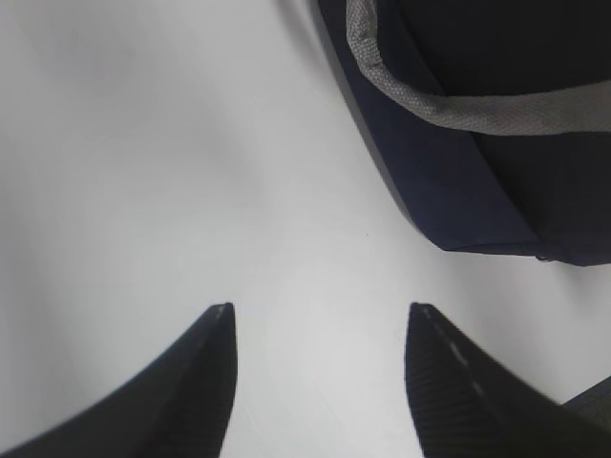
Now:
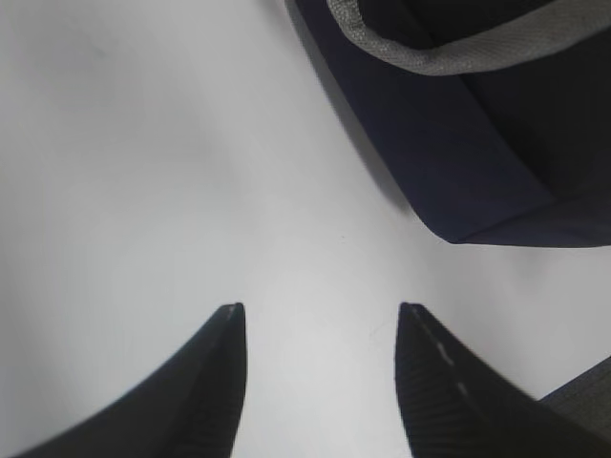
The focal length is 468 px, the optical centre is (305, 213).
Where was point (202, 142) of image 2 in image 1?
[222, 142]
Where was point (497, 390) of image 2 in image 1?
on the gripper
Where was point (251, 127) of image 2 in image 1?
[270, 127]
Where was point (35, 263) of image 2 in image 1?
[60, 262]
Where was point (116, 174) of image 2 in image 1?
[138, 174]
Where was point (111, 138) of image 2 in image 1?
[132, 139]
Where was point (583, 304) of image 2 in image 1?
[608, 306]
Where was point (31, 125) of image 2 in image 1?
[55, 127]
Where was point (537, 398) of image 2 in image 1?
[560, 400]
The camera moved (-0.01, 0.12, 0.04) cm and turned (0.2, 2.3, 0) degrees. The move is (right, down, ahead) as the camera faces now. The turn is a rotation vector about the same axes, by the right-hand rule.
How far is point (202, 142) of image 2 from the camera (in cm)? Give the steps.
In image 1: (222, 142)
Lens distortion: small
Corrected for the turn = (222, 142) rotated by (-0.2, -2.3, 0) degrees = (203, 143)
Disparity in x = 203 - 202 = 1 px, too small to triangulate
Depth ≈ 37.1 cm
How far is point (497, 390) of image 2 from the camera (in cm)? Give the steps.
In image 1: it moves with the camera, so can't triangulate
Depth ≈ 7.9 cm
